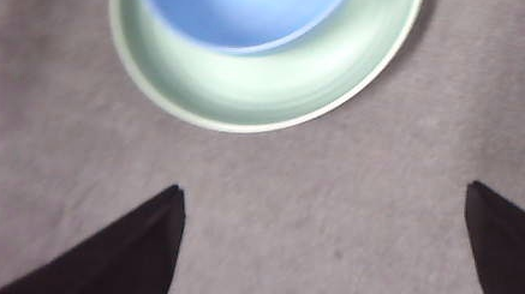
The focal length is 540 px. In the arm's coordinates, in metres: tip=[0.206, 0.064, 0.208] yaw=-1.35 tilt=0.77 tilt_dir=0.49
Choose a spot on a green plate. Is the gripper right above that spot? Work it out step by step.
Green plate: pixel (222, 91)
Going straight down, the gripper lands at: (410, 246)
Error right in the image ≈ -0.110 m
Error up in the image ≈ 0.092 m
Image right, in the arm's axes = (cos(yaw), sin(yaw)) = (cos(-1.35), sin(-1.35)) = (0.219, -0.976)
Image up, in the arm's axes = (-sin(yaw), cos(yaw)) = (0.976, 0.219)
Move = error right · image right + error up · image up = -0.110 · (0.219, -0.976) + 0.092 · (0.976, 0.219) = (0.066, 0.128) m
Target = tip + move = (0.206, 0.064) + (0.066, 0.128) = (0.272, 0.192) m
Distance to move = √(0.066² + 0.128²) = 0.144 m
Lined up (within 0.02 m)? 0.144 ≥ 0.02, so no
